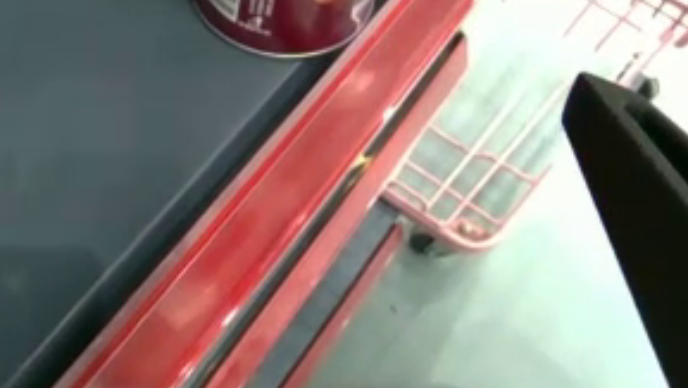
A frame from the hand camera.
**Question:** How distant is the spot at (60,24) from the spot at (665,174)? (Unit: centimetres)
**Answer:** 20.0cm

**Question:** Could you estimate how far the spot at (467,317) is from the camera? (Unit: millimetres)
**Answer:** 1295mm

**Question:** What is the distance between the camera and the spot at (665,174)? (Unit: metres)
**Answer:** 0.112m

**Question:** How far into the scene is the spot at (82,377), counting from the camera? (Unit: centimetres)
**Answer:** 20.2cm

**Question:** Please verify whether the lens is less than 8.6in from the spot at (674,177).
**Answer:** yes

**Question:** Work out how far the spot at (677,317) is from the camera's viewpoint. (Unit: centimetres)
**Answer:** 11.0cm

